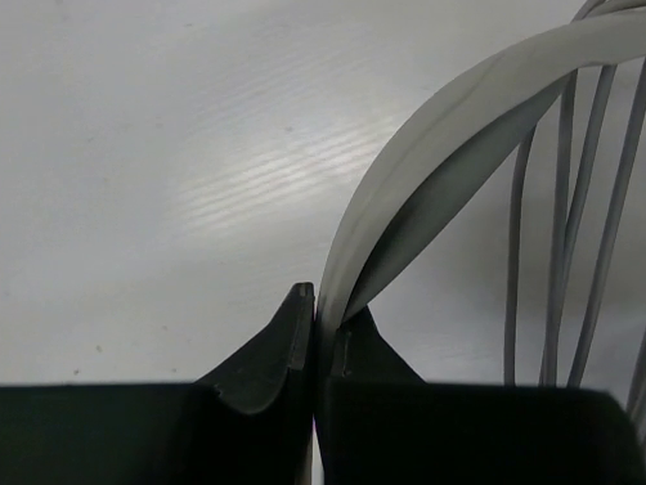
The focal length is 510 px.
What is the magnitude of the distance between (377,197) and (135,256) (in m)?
0.250

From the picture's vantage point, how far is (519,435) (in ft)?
0.106

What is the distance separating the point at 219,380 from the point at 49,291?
304mm

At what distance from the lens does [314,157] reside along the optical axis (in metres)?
0.286

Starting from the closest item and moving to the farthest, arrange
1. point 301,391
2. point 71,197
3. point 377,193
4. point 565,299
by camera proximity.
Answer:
1. point 301,391
2. point 377,193
3. point 565,299
4. point 71,197

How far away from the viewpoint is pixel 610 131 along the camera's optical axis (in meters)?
0.252

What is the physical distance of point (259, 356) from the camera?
0.309 feet

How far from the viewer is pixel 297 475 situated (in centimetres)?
8.3

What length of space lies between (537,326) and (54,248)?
0.988ft

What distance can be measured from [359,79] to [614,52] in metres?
0.181

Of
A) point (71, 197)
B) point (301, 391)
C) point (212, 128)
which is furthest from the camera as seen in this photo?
point (71, 197)

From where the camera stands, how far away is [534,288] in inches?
10.80

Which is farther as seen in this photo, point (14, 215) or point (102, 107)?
point (14, 215)

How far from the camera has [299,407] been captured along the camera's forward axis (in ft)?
0.270

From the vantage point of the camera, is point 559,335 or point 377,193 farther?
point 559,335

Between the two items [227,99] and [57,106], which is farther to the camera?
[57,106]

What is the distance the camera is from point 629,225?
0.258 metres

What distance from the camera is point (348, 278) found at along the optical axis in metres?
0.109

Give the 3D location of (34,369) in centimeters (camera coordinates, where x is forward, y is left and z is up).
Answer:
(35.4, 19.7, -8.7)

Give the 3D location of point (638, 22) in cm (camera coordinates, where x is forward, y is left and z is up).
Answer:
(10.3, -6.7, 4.7)

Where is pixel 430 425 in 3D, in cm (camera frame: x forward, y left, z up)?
(3.3, -0.7, -1.2)

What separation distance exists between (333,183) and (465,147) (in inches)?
7.17

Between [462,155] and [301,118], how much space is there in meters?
0.187
